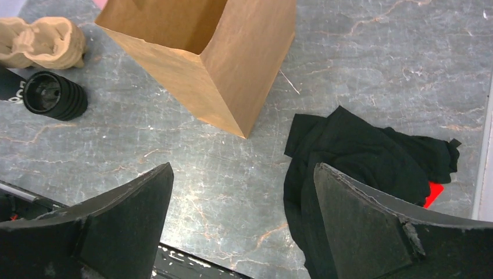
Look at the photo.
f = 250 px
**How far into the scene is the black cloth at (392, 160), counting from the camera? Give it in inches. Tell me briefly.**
It's about 15.9 in away.

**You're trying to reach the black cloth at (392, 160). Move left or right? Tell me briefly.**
Going by the photo, right.

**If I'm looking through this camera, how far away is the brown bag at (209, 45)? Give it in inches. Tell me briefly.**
I'd say 8.8 in.

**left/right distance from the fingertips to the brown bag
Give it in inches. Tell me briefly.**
It's 1.2 in left.

